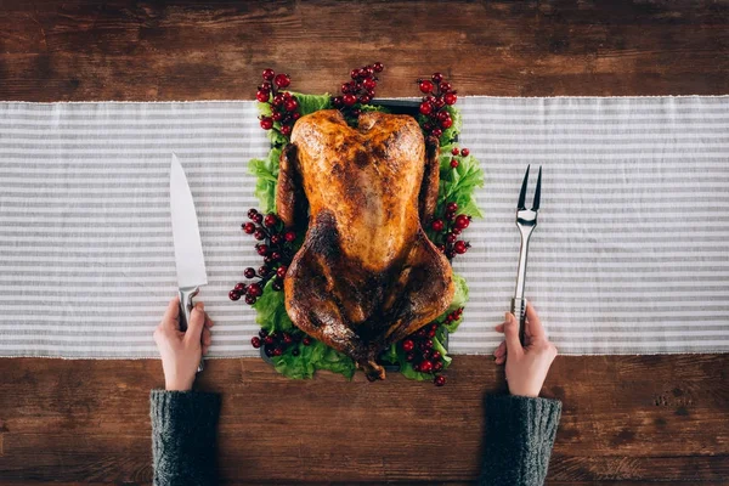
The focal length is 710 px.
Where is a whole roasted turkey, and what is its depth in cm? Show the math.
Location: (361, 232)
Endpoints: (359, 118), (373, 378)
Apparent size = sqrt((373 - 359)^2 + (378 - 118)^2) = 260 px
Physical size: about 34.0 cm
Distance = focal length * physical size / apparent size = 710 * 34.0 / 260 = 92.8 cm
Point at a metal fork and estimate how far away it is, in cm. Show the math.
Location: (525, 231)
Endpoints: (521, 343), (529, 165)
Apparent size = sqrt((529 - 521)^2 + (343 - 165)^2) = 178 px
Physical size: about 27.7 cm
Distance = focal length * physical size / apparent size = 710 * 27.7 / 178 = 110.5 cm
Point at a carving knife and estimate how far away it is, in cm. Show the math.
Location: (185, 243)
Endpoints: (173, 153), (199, 369)
Apparent size = sqrt((199 - 173)^2 + (369 - 153)^2) = 218 px
Physical size: about 33.8 cm
Distance = focal length * physical size / apparent size = 710 * 33.8 / 218 = 110.1 cm
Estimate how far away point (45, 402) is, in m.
1.138
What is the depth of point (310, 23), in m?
1.134
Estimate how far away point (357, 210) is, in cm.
89.7
